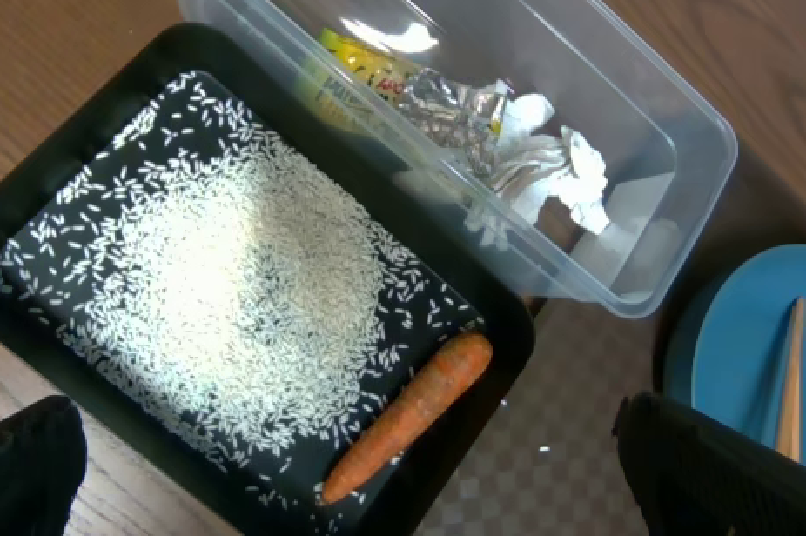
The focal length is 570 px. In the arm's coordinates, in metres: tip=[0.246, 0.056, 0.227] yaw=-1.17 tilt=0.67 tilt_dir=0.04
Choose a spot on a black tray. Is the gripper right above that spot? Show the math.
Black tray: at (190, 47)
Where the gripper would land: (232, 350)
Gap right in the picture ≈ -0.032 m
Gap up in the picture ≈ 0.169 m
Picture right, in the arm's axes = (cos(yaw), sin(yaw)) = (cos(-1.17), sin(-1.17)) = (0.390, -0.921)
Picture up, in the arm's axes = (-sin(yaw), cos(yaw)) = (0.921, 0.390)
Move = gap right * picture right + gap up * picture up = -0.032 * (0.390, -0.921) + 0.169 * (0.921, 0.390) = (0.143, 0.095) m
Target = tip + move = (0.246, 0.056) + (0.143, 0.095) = (0.389, 0.151) m
Length of the move = sqrt(0.143^2 + 0.095^2) = 0.172 m
Lined up (within 0.02 m)? 0.172 >= 0.02, so no
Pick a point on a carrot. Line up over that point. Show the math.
Carrot: at (453, 369)
Where the gripper would land: (232, 350)
Gap right in the picture ≈ 0.122 m
Gap up in the picture ≈ -0.010 m
Picture right, in the arm's axes = (cos(yaw), sin(yaw)) = (cos(-1.17), sin(-1.17)) = (0.390, -0.921)
Picture up, in the arm's axes = (-sin(yaw), cos(yaw)) = (0.921, 0.390)
Move = gap right * picture right + gap up * picture up = 0.122 * (0.390, -0.921) + (-0.010) * (0.921, 0.390) = (0.038, -0.116) m
Target = tip + move = (0.246, 0.056) + (0.038, -0.116) = (0.284, -0.060) m
Length of the move = sqrt(0.038^2 + (-0.116)^2) = 0.122 m
Already lined up (within 0.02 m)? 0.122 >= 0.02, so no
